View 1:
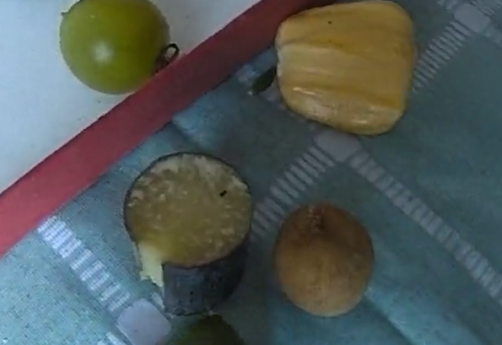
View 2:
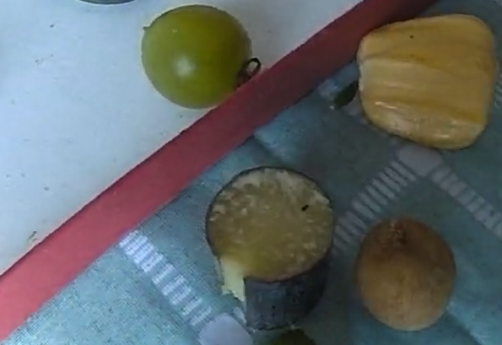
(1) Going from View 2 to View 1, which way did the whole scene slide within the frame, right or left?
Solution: left
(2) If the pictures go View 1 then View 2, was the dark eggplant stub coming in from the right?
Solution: no
